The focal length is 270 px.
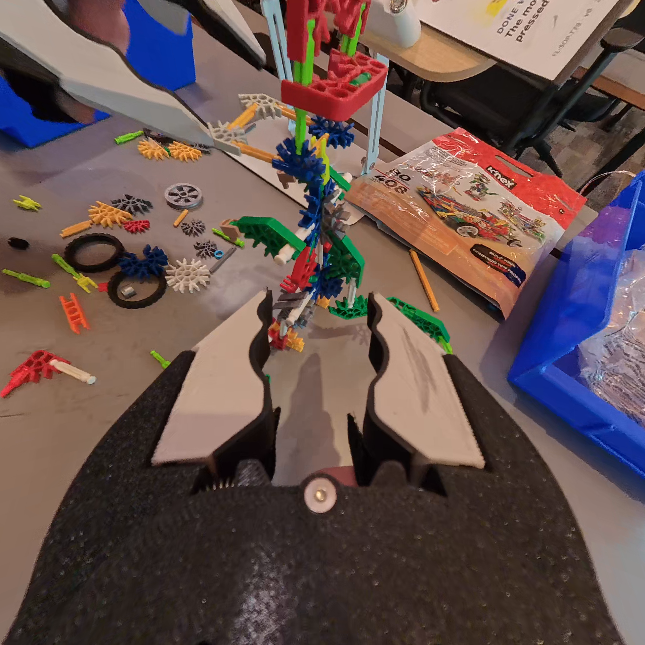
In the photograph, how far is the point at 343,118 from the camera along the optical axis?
3.63 inches

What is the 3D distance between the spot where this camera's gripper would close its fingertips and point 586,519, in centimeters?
27.3

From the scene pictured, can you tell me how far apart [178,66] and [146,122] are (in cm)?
40.8

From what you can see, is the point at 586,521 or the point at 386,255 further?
the point at 386,255

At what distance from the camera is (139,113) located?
12.4 cm

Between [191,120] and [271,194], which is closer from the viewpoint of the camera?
[191,120]

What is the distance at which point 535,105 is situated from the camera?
0.964 m

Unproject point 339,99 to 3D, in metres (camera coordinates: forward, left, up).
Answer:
(0.086, -0.005, 0.070)

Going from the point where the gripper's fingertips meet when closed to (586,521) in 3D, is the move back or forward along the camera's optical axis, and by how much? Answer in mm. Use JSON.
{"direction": "forward", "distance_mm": 59}

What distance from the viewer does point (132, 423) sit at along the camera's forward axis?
2.70 inches

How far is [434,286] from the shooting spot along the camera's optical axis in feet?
1.004

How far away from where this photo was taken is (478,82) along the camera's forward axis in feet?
3.479

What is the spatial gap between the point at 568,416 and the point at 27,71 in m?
0.383

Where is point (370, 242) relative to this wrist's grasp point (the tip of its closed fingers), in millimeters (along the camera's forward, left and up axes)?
(172, -57, 81)

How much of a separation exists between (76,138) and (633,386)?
633mm

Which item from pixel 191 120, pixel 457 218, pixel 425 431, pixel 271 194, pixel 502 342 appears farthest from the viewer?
pixel 457 218

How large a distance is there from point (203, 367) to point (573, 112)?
8.099ft

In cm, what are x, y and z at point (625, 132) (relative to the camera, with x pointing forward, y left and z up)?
(272.1, -304.1, 190.7)

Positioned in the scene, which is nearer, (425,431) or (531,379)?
(425,431)

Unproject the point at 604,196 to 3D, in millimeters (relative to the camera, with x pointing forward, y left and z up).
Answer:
(1991, -2073, 931)

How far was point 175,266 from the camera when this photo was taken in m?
0.264

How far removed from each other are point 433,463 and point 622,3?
279 mm

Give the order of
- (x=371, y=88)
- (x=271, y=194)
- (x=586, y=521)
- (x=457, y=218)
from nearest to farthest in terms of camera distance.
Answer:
(x=371, y=88)
(x=586, y=521)
(x=271, y=194)
(x=457, y=218)

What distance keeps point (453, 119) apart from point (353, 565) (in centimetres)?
161.5

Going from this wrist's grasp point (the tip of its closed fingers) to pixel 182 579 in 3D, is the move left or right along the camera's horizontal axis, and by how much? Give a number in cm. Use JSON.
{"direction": "left", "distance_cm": 2.2}

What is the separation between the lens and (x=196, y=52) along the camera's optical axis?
48.2cm

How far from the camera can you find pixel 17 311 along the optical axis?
8.58 inches
